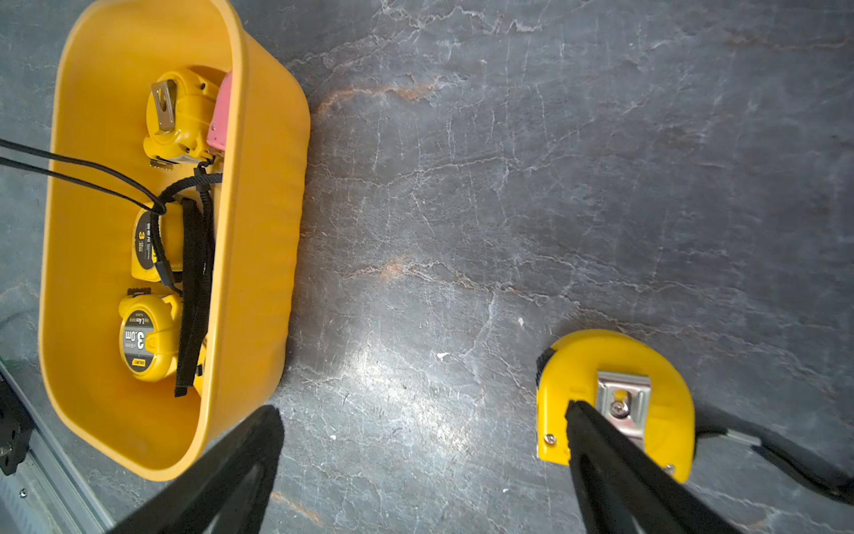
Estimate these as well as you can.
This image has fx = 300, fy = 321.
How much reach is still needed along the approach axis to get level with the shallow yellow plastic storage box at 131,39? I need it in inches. About 6.7 inches.
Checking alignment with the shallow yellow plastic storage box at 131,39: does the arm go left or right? Left.
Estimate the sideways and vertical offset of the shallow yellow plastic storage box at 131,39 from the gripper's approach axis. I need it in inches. Left: 7.5 inches and up: 4.7 inches.
